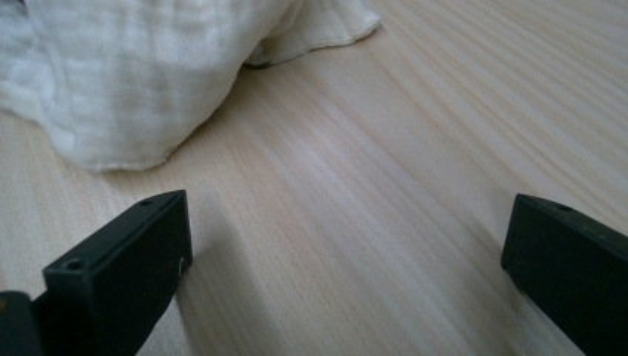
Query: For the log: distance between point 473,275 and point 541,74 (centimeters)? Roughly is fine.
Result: 9 centimeters.
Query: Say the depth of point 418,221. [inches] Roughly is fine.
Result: 4 inches.
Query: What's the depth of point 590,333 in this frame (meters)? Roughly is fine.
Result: 0.06 meters.
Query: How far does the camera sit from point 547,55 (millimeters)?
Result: 137 millimeters.
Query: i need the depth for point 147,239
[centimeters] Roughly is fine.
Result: 6 centimeters.
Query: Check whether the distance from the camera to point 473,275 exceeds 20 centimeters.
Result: No.
